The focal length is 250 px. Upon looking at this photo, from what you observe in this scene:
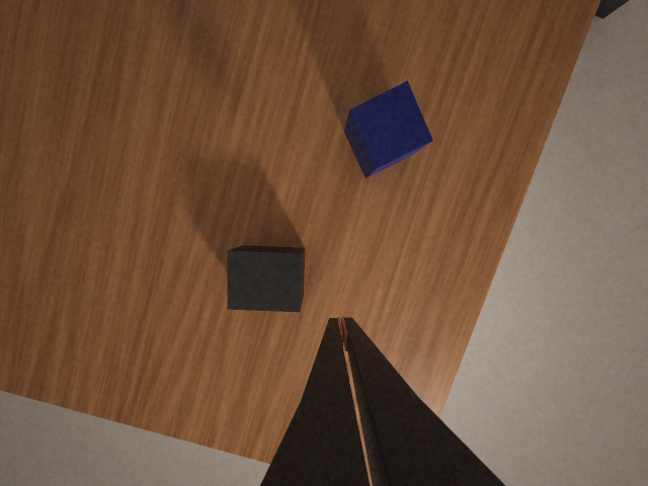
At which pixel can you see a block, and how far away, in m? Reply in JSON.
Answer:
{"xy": [265, 278], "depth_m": 0.163}

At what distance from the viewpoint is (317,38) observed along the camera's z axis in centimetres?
17.8

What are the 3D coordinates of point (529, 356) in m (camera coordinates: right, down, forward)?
(0.936, 0.520, 1.149)

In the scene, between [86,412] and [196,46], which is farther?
[86,412]

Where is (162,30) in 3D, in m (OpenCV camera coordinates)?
(-0.114, -0.149, 0.177)

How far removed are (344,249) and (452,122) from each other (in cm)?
12.2

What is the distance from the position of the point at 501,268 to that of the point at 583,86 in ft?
2.655

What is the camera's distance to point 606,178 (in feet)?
3.507

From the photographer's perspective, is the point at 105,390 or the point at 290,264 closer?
the point at 290,264

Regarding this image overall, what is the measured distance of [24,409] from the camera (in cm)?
115.9

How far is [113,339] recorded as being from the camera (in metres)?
0.200

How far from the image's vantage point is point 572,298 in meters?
1.122

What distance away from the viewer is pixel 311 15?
177 mm

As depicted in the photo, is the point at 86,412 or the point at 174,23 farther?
the point at 86,412

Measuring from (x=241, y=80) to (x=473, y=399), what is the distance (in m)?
1.501

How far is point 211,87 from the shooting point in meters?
0.181

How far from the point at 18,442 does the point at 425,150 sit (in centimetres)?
206.0

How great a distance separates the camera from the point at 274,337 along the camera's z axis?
0.200m
